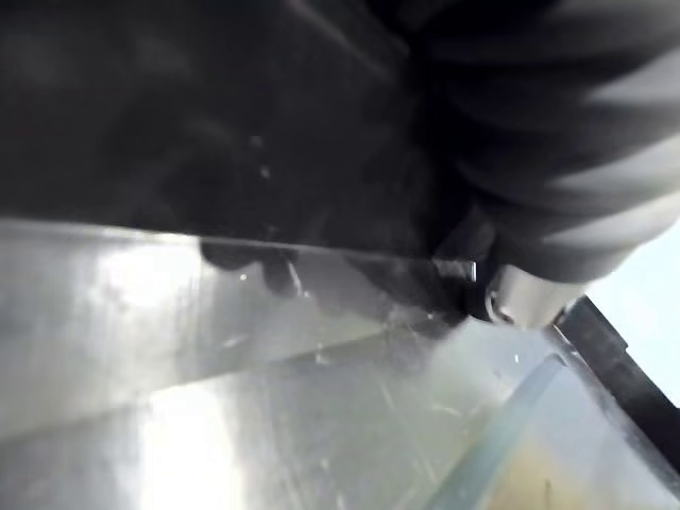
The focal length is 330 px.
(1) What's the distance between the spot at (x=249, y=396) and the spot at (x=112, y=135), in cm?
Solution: around 7.9 cm
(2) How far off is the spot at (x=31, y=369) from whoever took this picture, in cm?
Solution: around 6.9 cm
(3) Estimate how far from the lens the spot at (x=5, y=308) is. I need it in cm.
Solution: around 7.1 cm
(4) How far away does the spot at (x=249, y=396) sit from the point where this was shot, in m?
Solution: around 0.093 m
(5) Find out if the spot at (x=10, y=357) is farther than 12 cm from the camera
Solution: no
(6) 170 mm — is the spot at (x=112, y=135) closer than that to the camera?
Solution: yes
